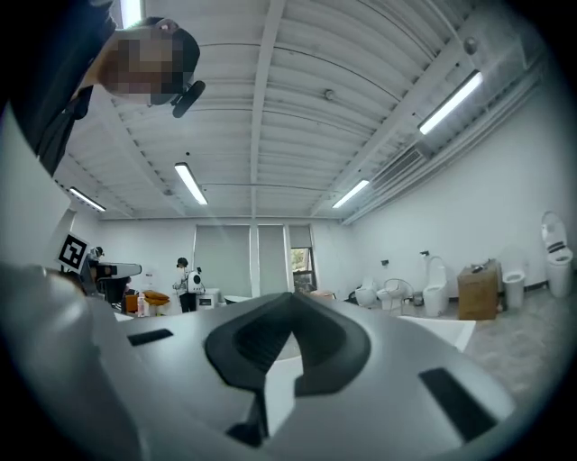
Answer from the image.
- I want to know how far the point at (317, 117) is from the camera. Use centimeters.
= 141.1
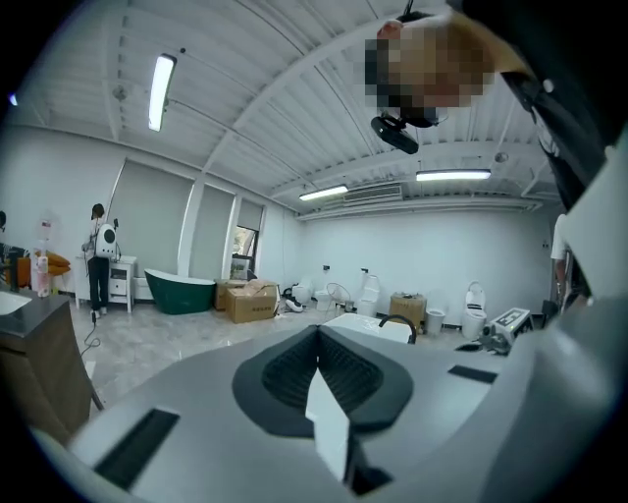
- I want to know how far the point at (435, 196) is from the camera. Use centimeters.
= 270.5
